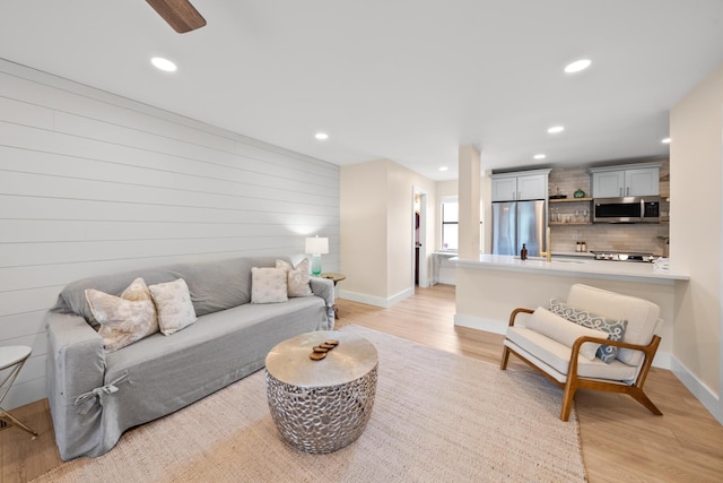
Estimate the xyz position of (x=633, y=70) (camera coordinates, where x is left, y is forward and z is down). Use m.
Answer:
(-2.08, 2.06, -1.30)

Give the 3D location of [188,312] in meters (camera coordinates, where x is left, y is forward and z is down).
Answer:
(1.56, 2.43, 0.64)

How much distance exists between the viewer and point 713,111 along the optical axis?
2.09 metres

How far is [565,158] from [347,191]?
3.77 m

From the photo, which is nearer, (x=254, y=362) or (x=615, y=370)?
(x=615, y=370)

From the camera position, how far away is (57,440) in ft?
5.57

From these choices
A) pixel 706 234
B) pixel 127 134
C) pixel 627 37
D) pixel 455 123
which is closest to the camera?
pixel 627 37

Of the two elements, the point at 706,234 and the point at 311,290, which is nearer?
the point at 706,234

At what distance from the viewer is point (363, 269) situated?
4.93m

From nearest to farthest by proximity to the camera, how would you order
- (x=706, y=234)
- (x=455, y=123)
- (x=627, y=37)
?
(x=627, y=37)
(x=706, y=234)
(x=455, y=123)

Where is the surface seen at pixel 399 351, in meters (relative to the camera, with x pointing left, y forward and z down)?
(-0.42, 3.03, 1.23)

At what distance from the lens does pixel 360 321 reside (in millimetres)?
3949

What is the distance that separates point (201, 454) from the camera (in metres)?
1.66

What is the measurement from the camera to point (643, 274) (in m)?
2.62

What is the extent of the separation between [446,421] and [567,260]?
3.77 metres

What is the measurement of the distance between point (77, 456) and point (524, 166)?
6521mm

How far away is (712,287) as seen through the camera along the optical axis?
2100 millimetres

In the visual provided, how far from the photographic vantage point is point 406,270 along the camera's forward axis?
5363 mm

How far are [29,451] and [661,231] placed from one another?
782cm

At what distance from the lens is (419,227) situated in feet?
20.8

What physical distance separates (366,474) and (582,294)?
7.82 feet

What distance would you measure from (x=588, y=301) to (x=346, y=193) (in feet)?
12.6

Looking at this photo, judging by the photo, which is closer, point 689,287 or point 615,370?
point 615,370
